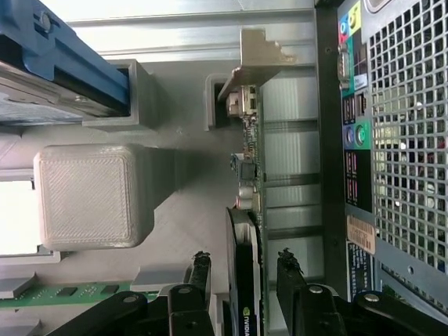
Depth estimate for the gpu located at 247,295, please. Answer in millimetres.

I'd estimate 148 millimetres.

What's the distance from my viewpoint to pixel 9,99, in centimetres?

12.9 centimetres or so.

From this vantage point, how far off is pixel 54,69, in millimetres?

It's 106 millimetres away.

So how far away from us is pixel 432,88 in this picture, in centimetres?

About 12.0 centimetres.

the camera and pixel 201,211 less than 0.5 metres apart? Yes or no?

yes

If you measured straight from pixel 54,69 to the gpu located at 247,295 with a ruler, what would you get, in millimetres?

About 125 millimetres.

